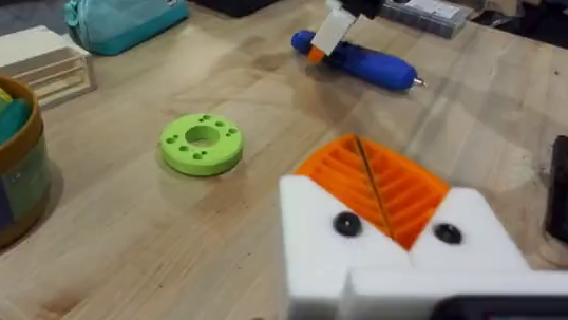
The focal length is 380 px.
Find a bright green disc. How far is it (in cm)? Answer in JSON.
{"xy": [200, 138], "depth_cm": 43.8}
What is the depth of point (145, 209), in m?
0.356
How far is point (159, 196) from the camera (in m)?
0.371
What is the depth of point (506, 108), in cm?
57.1
